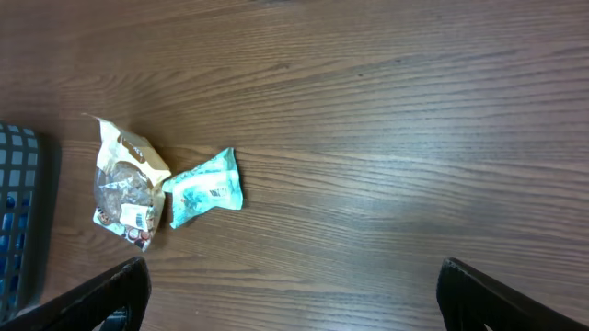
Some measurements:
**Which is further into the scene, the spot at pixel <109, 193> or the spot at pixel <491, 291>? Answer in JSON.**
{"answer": "spot at pixel <109, 193>"}

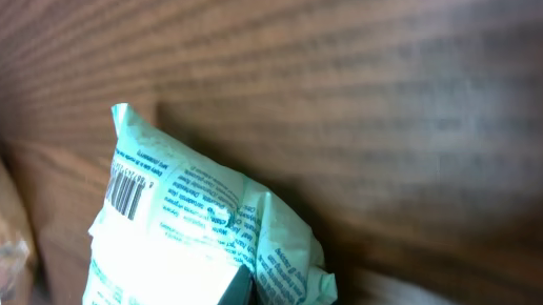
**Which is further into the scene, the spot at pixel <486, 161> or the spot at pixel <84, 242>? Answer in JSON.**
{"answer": "spot at pixel <84, 242>"}

